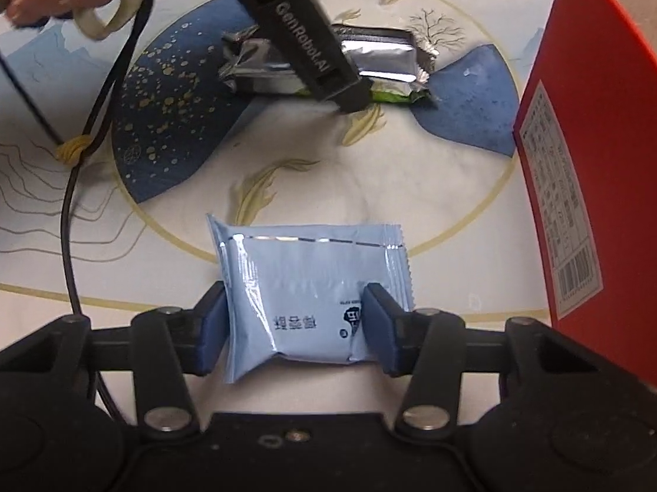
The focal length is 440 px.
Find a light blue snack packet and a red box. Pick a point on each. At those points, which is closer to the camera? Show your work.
Light blue snack packet: at (309, 296), depth ~ 13.7 cm
Red box: at (633, 172), depth ~ 10.6 cm
Compare the depths: 10.6 < 13.7
Closer to the camera: red box
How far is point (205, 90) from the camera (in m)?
0.252
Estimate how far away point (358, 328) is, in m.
0.138
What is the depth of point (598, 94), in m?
0.125
